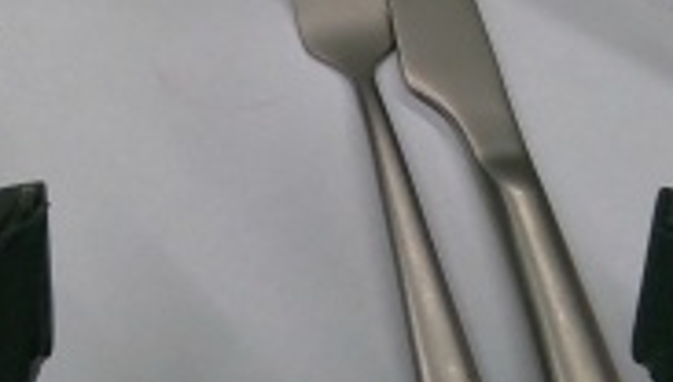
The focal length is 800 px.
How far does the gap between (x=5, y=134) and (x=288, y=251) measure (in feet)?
0.227

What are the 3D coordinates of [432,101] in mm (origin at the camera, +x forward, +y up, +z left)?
(174, 19, -20)

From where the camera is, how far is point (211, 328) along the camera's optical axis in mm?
141

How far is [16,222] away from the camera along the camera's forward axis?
0.256ft

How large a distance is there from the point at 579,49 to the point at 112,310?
118 millimetres

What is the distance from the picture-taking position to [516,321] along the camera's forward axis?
14.4cm

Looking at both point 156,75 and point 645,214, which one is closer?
point 645,214

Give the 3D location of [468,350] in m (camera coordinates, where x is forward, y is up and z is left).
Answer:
(0.139, -0.027, -0.022)

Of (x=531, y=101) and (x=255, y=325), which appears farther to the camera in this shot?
(x=531, y=101)

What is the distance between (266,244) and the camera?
0.152 m

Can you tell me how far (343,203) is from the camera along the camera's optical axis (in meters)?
0.158

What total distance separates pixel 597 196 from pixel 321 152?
0.055m

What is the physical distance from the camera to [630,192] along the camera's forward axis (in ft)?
0.530

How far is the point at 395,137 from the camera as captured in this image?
0.547 ft

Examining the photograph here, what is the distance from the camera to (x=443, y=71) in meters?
0.178

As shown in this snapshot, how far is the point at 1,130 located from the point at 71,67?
0.023 meters

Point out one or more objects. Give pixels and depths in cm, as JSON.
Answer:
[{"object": "fork", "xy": [365, 42], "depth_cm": 18.4}]

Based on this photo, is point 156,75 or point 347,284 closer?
point 347,284
